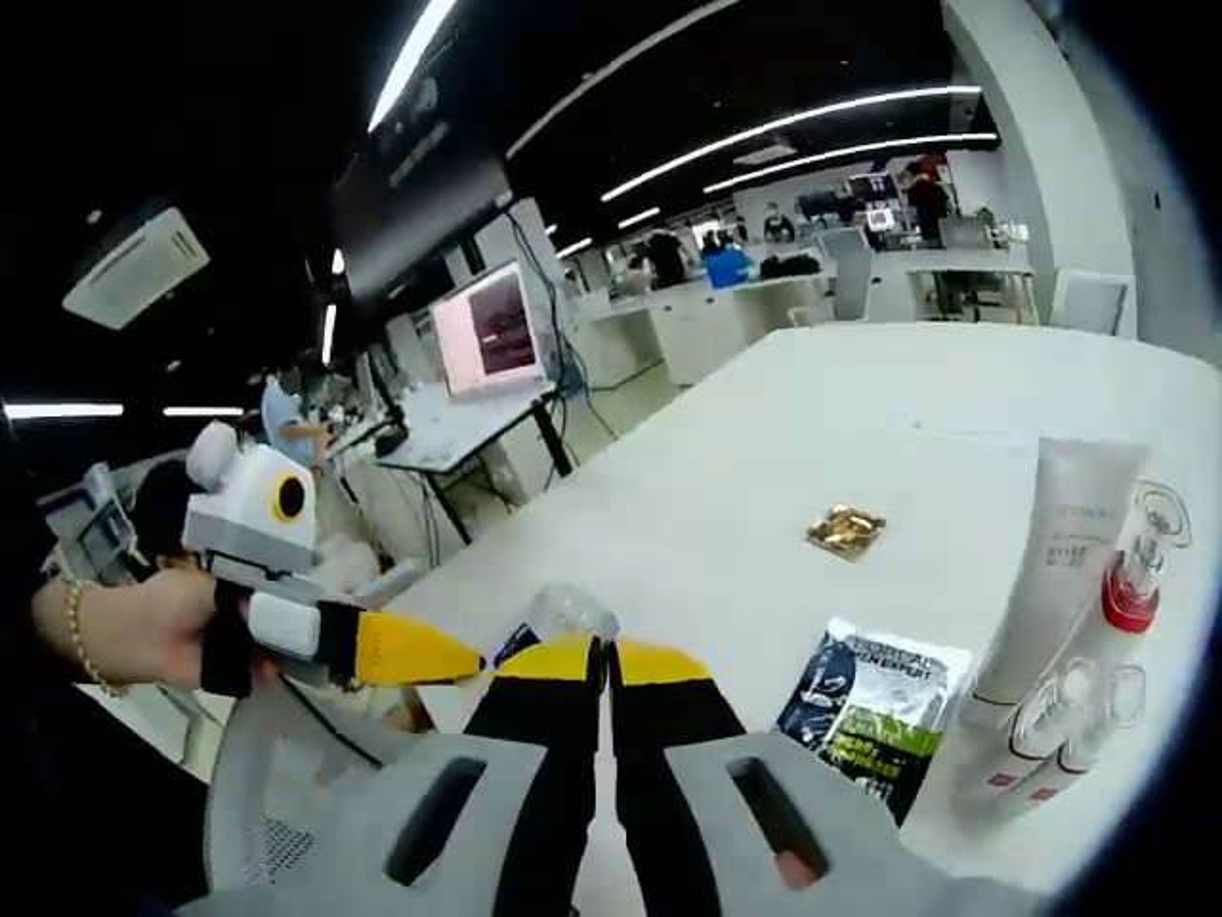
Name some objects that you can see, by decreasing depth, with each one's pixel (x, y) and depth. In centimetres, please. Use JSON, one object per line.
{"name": "computer monitor", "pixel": [816, 203], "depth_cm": 372.1}
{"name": "computer monitor", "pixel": [883, 218], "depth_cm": 315.8}
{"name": "computer monitor", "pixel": [877, 186], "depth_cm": 301.2}
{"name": "white desk", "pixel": [697, 329], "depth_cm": 269.9}
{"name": "white mesh chair", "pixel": [852, 255], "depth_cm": 159.7}
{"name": "computer monitor", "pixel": [485, 337], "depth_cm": 73.4}
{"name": "white desk", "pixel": [445, 430], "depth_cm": 70.2}
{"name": "gold foil packet", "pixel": [846, 532], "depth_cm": 32.8}

